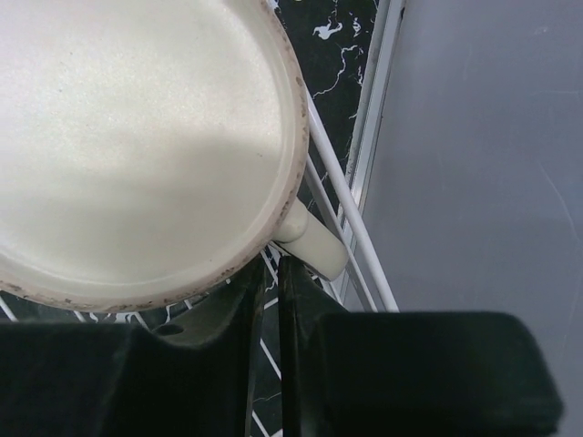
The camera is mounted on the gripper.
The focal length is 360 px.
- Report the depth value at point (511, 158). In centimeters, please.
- 19 centimeters or so.
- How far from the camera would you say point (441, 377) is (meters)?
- That's 0.03 meters.
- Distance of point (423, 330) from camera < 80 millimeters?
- Yes
